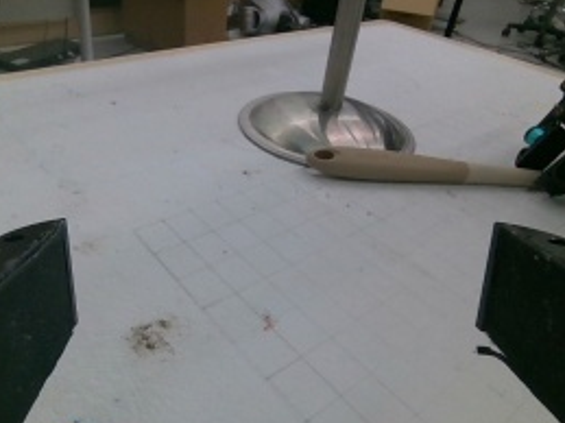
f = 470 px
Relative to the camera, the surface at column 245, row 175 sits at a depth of 0.326 m.
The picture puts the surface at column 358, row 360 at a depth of 0.212 m.
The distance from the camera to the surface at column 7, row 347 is 0.066 m.
